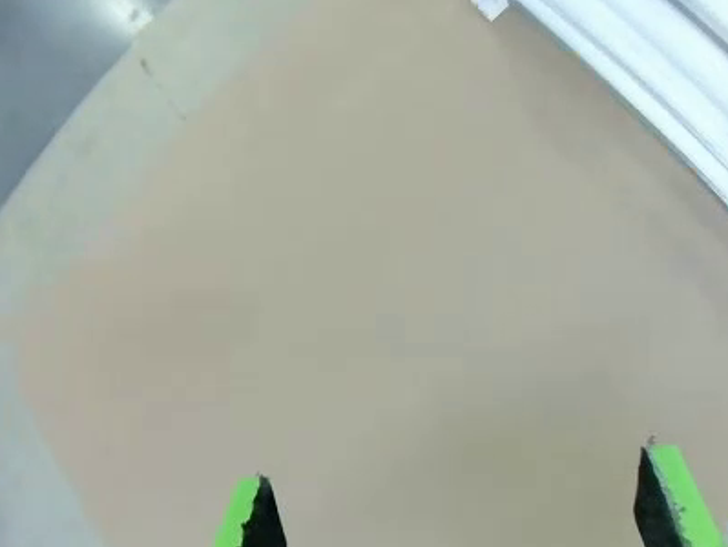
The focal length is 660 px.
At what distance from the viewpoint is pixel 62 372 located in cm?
50.8

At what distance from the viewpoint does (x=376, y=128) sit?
1.383 feet

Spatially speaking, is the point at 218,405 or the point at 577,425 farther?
the point at 218,405

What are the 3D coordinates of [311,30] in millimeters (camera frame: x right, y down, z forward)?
(-39, -172, 447)

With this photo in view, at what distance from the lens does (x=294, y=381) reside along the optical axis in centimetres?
42.9

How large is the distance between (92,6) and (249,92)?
5.508 feet

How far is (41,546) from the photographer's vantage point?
65.61 inches

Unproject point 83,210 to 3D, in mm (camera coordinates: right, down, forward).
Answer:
(-768, -174, 1696)

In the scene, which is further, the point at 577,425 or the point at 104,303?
the point at 104,303

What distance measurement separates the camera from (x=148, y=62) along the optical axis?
166.6cm

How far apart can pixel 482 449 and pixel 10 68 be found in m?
2.13

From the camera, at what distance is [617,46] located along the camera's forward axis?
0.36m

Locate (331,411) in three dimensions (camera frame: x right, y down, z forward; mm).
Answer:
(-22, 88, 418)

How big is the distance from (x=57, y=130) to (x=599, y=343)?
1.81 meters

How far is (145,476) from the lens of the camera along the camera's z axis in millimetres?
470

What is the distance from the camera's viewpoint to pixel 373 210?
41.8cm

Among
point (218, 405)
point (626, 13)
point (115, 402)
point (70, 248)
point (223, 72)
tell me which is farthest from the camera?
point (70, 248)

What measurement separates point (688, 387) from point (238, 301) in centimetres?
29.5

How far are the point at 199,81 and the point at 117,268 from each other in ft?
4.00

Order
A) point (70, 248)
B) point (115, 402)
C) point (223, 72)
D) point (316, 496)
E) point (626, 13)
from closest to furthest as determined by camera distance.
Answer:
1. point (626, 13)
2. point (316, 496)
3. point (115, 402)
4. point (223, 72)
5. point (70, 248)

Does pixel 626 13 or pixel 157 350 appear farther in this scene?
pixel 157 350

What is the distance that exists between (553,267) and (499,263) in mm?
33

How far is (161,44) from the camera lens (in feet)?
5.45
